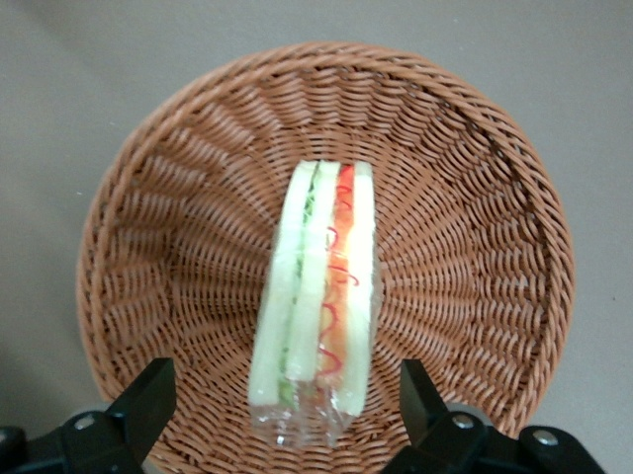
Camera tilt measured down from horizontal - 83°
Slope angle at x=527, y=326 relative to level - 66°
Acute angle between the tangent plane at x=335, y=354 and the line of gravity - 48°
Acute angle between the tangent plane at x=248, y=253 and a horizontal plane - 5°
